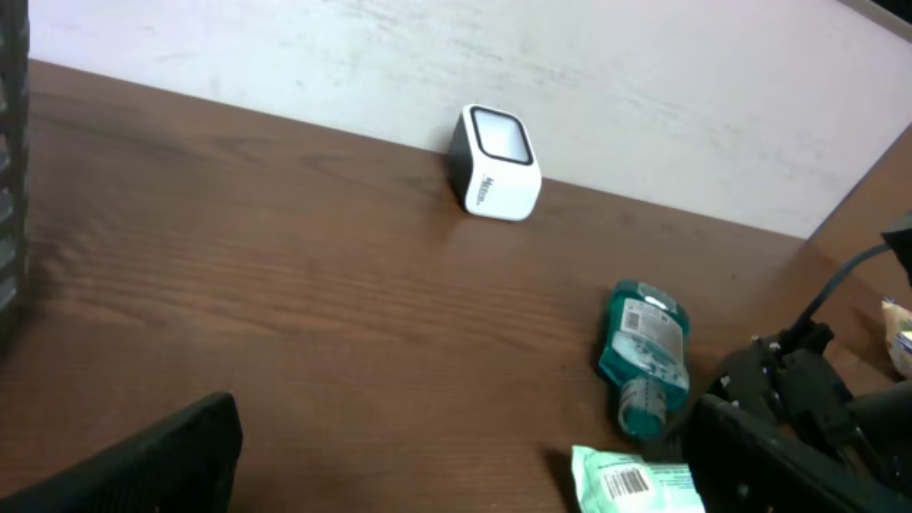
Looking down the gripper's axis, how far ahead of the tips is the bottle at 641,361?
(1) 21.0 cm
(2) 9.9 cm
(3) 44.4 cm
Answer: 1
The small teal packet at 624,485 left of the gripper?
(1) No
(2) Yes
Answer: 1
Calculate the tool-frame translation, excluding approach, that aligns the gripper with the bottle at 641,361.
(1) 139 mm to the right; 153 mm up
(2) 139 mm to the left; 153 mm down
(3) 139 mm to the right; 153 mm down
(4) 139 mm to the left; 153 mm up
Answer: 3
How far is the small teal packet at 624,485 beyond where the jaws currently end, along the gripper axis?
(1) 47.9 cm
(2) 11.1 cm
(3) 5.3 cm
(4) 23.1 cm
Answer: 2
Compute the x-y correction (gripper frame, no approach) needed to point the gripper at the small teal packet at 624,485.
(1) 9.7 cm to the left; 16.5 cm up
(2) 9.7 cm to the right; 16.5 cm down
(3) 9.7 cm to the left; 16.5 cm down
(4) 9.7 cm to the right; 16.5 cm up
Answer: 2
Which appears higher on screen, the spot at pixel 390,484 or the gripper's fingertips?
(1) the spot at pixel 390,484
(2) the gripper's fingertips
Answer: 2
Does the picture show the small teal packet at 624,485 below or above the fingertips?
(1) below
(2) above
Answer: 1
